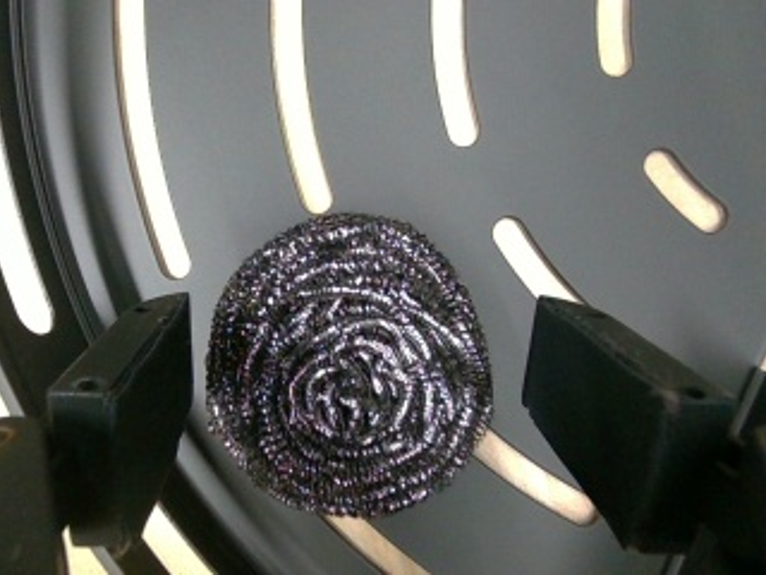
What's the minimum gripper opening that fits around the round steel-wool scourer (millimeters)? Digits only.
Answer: 53
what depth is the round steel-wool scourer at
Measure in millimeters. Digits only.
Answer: 98
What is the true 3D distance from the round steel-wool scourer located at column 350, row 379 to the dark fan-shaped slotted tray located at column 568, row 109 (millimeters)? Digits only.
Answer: 91
